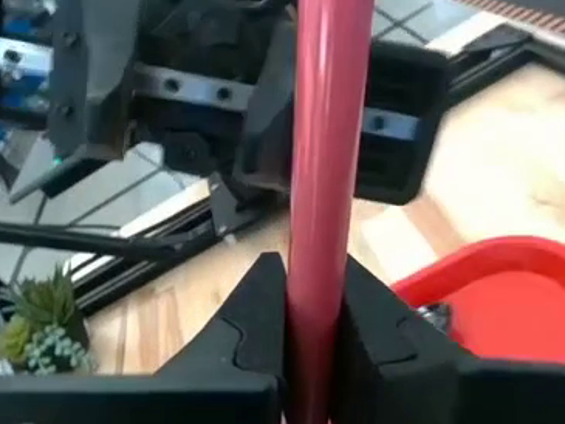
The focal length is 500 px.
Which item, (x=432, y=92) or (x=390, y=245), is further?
(x=390, y=245)

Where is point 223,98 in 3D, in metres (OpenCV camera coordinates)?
(-0.023, -0.044, 0.193)

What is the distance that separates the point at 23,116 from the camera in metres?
0.193

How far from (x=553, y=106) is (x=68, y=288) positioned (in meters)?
0.577

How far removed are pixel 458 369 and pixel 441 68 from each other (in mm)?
169

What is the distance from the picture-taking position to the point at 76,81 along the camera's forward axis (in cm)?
16.9

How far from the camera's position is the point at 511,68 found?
615mm

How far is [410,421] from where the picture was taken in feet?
0.179

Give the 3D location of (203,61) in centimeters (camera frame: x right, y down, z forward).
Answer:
(-3.1, -5.9, 19.2)

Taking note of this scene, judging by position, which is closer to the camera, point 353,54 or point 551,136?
point 353,54

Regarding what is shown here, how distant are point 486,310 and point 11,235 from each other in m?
0.521

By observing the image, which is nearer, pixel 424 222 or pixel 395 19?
pixel 424 222

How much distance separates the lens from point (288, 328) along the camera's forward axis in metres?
0.083

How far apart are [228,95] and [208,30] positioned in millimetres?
27

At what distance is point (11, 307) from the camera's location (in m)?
0.614

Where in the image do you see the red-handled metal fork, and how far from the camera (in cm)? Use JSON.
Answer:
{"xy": [332, 127], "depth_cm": 6.9}

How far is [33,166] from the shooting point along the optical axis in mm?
1116

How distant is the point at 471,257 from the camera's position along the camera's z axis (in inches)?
16.72
